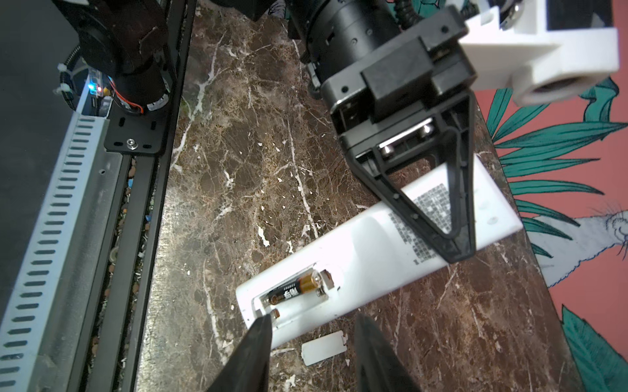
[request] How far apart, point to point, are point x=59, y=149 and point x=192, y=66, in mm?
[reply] Approximately 228 mm
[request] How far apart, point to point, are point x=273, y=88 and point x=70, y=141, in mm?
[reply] Approximately 314 mm
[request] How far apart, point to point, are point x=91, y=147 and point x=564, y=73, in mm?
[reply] Approximately 475 mm
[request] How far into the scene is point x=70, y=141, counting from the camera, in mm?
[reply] Approximately 302 mm
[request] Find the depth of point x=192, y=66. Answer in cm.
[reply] Approximately 40 cm
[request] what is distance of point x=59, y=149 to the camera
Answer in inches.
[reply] Approximately 12 in
